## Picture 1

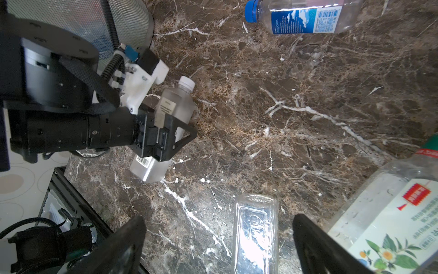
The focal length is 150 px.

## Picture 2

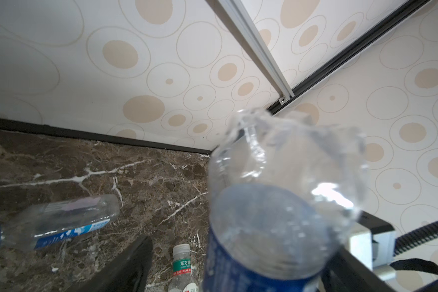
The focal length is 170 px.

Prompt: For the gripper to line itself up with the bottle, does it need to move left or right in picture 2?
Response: Left.

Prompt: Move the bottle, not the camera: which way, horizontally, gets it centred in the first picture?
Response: Left.

